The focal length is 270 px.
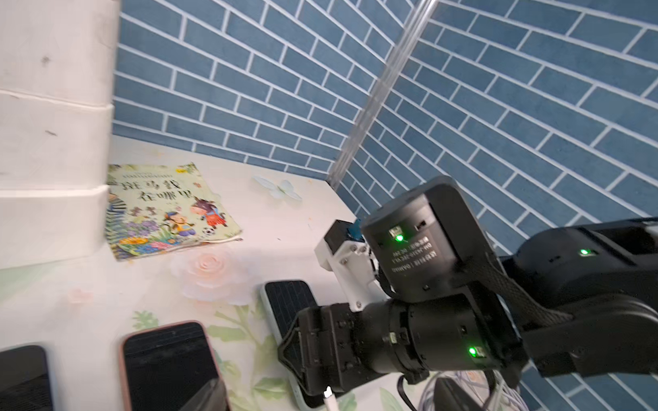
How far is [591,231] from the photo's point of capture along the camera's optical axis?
6.13 inches

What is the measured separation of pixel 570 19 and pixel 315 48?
1.616 feet

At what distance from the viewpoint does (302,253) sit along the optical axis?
0.47 metres

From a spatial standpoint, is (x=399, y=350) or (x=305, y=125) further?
(x=305, y=125)

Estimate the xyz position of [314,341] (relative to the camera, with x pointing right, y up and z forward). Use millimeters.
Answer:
(-13, -110, 223)

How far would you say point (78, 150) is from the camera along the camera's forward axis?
243 millimetres

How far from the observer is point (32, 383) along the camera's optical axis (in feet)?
0.61

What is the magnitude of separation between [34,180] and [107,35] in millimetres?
129

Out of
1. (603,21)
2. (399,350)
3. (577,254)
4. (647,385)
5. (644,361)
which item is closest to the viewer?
(644,361)

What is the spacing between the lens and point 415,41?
2.468 feet

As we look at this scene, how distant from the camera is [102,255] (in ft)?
0.97

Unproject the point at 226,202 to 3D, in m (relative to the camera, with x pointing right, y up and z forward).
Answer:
(-0.182, 0.003, 0.481)

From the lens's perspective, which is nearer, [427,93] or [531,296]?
[531,296]

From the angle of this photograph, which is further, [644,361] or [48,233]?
[48,233]

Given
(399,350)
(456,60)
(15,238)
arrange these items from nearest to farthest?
(399,350) < (15,238) < (456,60)

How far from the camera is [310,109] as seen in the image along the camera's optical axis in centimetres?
73.9

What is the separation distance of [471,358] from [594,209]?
0.51 metres

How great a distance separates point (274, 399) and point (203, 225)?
248mm

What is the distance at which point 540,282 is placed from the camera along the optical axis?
0.15 metres

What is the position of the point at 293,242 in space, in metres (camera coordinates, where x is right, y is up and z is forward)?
(-0.066, -0.066, 0.489)

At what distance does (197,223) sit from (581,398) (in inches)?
28.14

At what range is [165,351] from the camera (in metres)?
0.24

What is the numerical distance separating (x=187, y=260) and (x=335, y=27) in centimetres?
57.6
